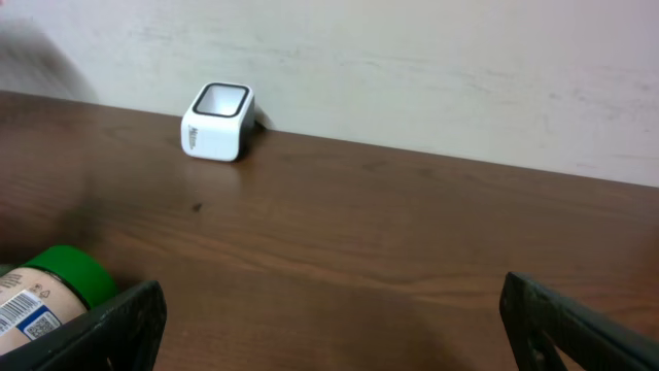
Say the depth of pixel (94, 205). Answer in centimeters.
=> 38.4
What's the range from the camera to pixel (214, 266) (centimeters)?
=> 32.2
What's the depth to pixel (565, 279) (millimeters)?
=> 351
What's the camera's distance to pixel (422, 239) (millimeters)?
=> 387
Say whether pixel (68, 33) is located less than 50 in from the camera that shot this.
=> yes
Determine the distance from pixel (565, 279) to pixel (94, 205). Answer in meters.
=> 0.530
